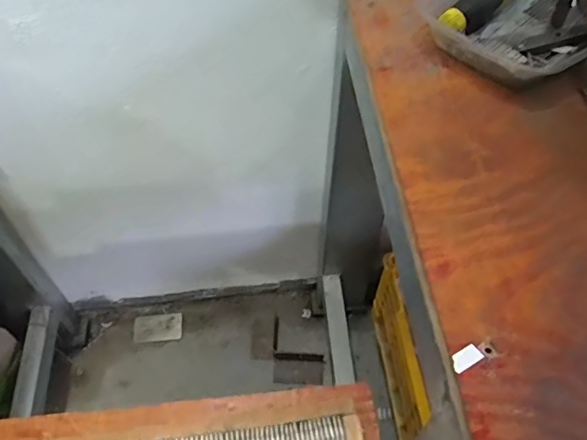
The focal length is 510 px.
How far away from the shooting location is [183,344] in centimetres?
110.4

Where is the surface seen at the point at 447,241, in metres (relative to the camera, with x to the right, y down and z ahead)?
(0.103, 0.014, 0.345)

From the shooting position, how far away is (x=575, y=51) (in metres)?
0.42

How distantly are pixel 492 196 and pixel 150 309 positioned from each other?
0.92 m

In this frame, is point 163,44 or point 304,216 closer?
point 163,44

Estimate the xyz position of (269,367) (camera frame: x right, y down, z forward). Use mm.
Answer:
(-48, 299, 1045)

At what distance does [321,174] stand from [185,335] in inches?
20.28

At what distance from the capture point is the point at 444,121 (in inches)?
16.76

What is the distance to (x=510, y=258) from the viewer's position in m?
0.34

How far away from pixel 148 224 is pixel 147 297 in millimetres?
247

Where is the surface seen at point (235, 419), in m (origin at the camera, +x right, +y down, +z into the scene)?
(-0.052, 0.177, 0.455)

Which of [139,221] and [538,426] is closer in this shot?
[538,426]

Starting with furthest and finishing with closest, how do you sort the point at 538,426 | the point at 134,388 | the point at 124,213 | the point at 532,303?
1. the point at 134,388
2. the point at 124,213
3. the point at 532,303
4. the point at 538,426

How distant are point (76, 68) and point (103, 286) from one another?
54.8cm

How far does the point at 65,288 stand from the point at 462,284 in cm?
91.4

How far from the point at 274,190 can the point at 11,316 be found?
0.54m

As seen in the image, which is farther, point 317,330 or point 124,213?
point 317,330

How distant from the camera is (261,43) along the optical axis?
64.6 centimetres

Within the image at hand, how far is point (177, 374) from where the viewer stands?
1.07m

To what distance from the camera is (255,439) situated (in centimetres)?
44.1

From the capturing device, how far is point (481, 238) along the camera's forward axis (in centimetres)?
34.7

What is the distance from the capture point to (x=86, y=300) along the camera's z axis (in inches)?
42.51

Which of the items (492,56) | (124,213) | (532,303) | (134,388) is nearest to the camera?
(532,303)
